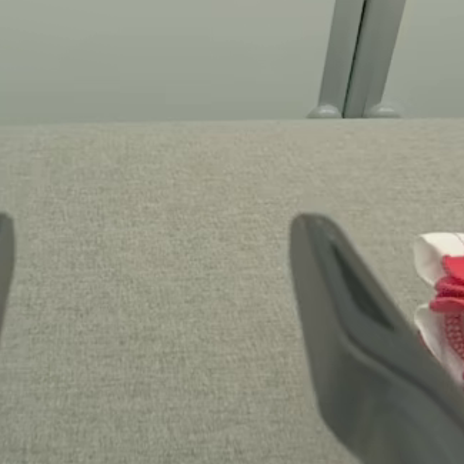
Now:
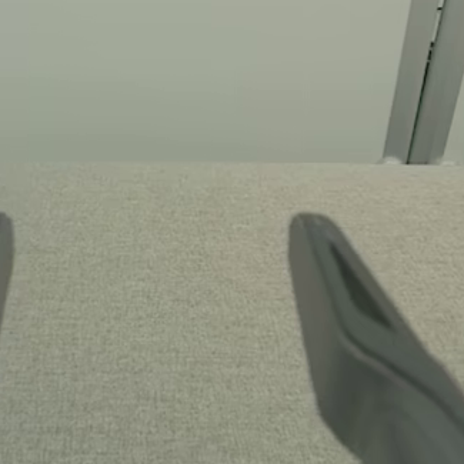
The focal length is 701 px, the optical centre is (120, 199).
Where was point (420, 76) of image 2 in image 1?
[355, 16]
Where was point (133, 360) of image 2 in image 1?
[4, 393]
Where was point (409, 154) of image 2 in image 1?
[345, 102]
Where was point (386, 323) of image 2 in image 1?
on the gripper
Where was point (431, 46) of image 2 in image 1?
out of view
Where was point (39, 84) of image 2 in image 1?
out of view
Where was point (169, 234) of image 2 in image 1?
[62, 218]
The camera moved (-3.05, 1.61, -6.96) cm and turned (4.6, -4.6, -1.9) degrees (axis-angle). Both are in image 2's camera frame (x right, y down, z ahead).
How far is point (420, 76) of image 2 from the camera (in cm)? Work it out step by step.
Same point in image 1: (355, 16)
Lens distortion: small
Corrected for the turn = (355, 16) rotated by (-4.6, 4.6, 1.9) degrees = (420, 79)
Parallax in y = 79 - 76 = 3 px, too small to triangulate
Depth by eye ~ 78.3 cm
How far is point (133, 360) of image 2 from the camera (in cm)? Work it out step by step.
Same point in image 1: (4, 393)
Lens distortion: small
Corrected for the turn = (4, 393) rotated by (-4.6, 4.6, 1.9) degrees = (52, 450)
Parallax in y = 450 - 360 = 90 px
Pixels from centre = 450 - 199 = 251 px
Depth = (focal length * move down - pixels from centre * move ahead) / parallax = (701 * 1.61 - 251 * (-6.96)) / 90 = (1128.61 - (-1746.96)) / 90 = 2875.57 / 90 = 32.0 cm
